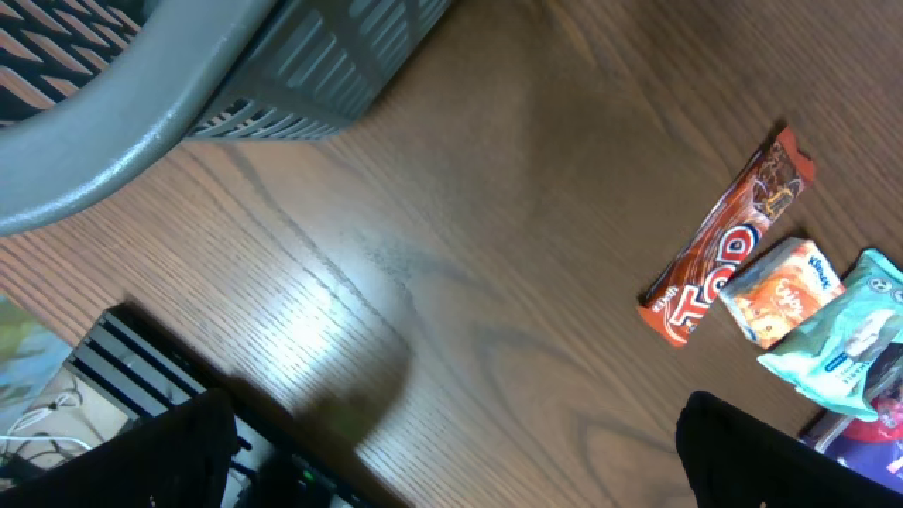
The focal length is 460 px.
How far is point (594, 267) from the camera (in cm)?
36.6
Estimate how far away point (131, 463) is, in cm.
6.6
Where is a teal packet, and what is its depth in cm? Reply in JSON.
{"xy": [823, 359], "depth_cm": 33.6}
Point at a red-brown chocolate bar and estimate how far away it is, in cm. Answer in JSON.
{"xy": [776, 175], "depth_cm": 33.6}
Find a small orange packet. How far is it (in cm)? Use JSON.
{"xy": [788, 284], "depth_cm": 33.3}
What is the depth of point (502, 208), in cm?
36.1
